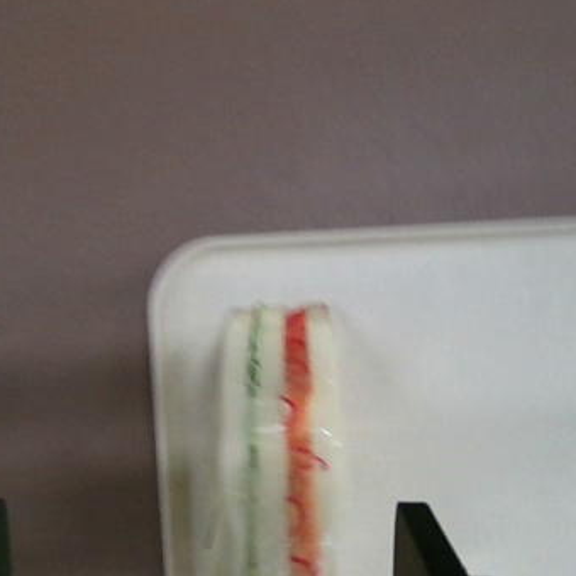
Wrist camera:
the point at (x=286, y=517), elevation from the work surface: 8 cm
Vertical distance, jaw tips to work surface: 15 cm
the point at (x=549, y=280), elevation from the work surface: 0 cm
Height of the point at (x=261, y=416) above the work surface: 7 cm
